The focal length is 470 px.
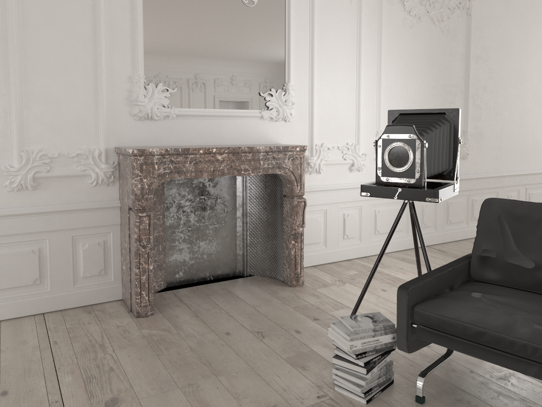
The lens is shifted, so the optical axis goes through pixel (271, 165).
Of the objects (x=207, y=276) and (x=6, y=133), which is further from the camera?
(x=207, y=276)

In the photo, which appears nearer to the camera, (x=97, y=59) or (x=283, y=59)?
(x=97, y=59)

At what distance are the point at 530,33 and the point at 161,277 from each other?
5674mm

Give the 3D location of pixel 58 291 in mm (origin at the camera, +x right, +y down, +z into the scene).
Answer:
(-1618, 956, 3562)

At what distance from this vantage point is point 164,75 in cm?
387

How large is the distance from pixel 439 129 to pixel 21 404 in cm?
287

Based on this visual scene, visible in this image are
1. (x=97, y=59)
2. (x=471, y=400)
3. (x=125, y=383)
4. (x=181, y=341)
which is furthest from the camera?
(x=97, y=59)

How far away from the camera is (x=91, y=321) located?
3.37 m

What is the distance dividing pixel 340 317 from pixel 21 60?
9.16 feet

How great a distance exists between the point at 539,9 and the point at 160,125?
5.47m

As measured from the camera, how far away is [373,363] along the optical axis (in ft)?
7.84

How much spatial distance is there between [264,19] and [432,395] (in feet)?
10.7

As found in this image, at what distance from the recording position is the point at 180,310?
11.7ft

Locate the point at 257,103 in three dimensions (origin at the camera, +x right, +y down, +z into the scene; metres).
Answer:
(-0.12, -0.57, 4.32)

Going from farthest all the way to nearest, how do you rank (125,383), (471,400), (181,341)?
1. (181,341)
2. (125,383)
3. (471,400)

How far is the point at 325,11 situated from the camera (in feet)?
15.1

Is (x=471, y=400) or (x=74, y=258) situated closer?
(x=471, y=400)

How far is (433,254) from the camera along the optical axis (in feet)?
17.0

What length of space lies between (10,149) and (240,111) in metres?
1.85

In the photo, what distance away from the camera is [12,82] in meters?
3.31

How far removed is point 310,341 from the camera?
10.0 ft

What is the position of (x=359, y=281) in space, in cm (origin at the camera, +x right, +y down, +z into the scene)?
(81, 105, 427)

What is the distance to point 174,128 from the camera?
3.94 metres
